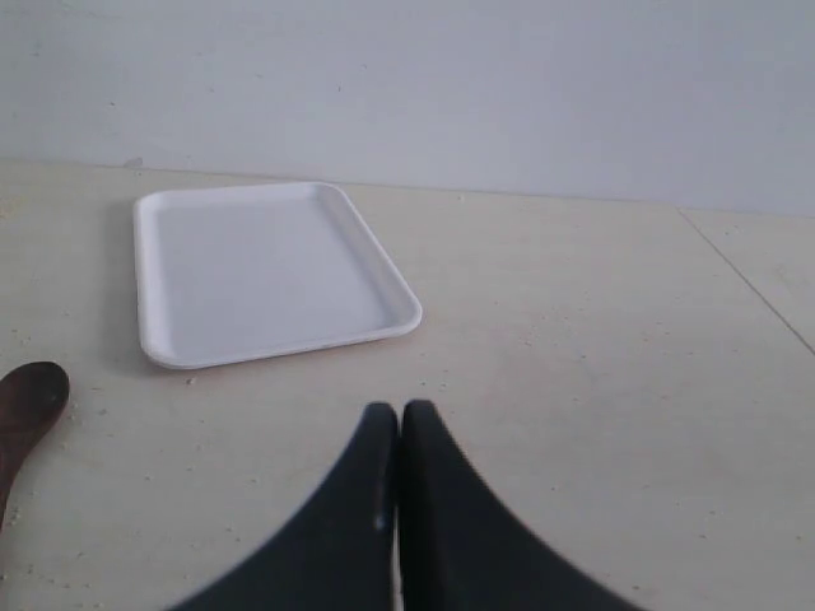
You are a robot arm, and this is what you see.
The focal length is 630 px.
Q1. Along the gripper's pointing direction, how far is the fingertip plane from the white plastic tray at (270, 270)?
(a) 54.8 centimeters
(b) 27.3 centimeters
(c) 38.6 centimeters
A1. c

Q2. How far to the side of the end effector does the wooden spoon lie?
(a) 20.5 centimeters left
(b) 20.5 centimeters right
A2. a

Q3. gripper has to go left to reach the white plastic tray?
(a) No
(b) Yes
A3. b

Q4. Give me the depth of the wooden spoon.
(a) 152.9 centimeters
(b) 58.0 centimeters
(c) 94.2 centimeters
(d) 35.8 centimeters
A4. d

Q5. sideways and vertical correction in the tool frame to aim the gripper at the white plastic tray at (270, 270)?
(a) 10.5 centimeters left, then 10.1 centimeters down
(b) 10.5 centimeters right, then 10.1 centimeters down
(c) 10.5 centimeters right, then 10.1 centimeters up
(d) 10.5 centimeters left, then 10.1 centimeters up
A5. a

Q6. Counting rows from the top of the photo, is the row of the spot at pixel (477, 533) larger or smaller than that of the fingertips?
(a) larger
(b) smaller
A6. a

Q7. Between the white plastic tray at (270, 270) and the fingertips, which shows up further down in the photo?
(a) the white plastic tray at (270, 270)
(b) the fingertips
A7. b

